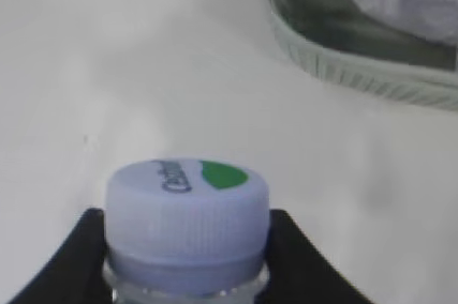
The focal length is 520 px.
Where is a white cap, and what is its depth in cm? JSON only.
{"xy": [187, 227], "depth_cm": 8.7}
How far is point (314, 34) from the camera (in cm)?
27.2
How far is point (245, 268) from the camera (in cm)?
9.2
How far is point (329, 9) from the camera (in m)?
0.272
